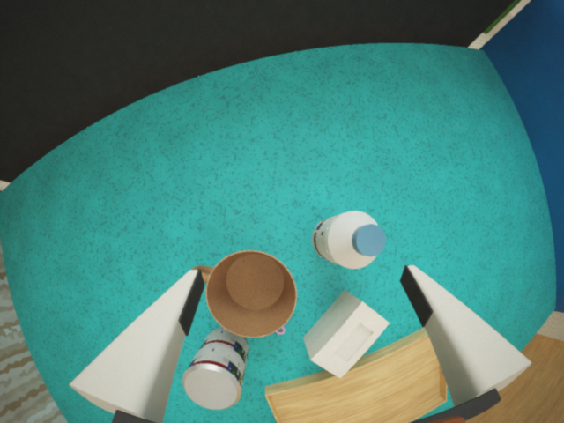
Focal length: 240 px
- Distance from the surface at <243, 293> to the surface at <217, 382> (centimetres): 13.9 cm
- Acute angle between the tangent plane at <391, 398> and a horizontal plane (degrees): 0°
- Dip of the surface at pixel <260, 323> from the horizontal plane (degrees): 84°
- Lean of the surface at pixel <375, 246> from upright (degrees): 90°
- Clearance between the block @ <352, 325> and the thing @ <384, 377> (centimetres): 2.8 cm
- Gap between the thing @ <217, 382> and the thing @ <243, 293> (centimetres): 3.0 cm
